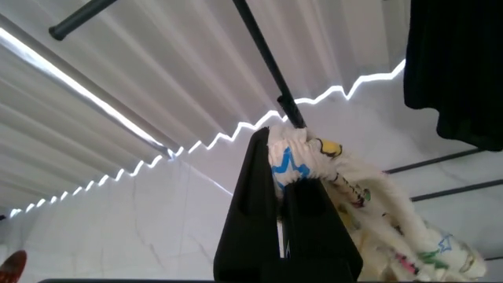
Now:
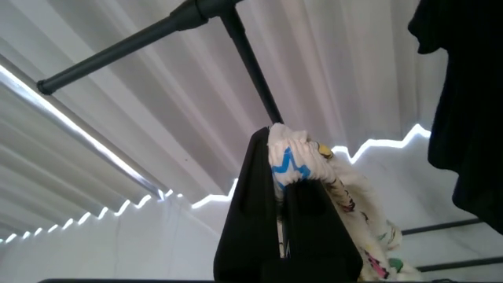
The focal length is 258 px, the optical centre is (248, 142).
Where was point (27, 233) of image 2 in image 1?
[54, 197]
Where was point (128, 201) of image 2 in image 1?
[142, 162]
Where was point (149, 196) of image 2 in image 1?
[160, 156]
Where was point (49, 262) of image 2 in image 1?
[78, 221]
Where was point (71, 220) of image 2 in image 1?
[92, 182]
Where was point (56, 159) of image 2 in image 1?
[71, 124]
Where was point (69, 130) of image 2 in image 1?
[80, 94]
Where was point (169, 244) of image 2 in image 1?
[182, 196]
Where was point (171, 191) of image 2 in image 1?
[182, 148]
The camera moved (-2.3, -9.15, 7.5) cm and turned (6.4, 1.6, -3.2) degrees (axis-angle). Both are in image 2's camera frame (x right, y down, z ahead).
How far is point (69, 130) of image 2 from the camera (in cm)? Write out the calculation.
Same point in image 1: (80, 94)
Lens distortion: small
Without the rotation = (80, 94) rotated by (-6.4, -1.6, 3.2) degrees = (75, 113)
Disparity in y = 113 - 130 = -17 px
Pixels from centre = 113 - 142 = -29 px
Depth = (focal length * move down - pixels from centre * move ahead) / disparity = (258 * (-9.15) - (-29) * 7.5) / (-17) = (-2360.7 - (-217.5)) / (-17) = -2143.2 / (-17) = 126.1 cm
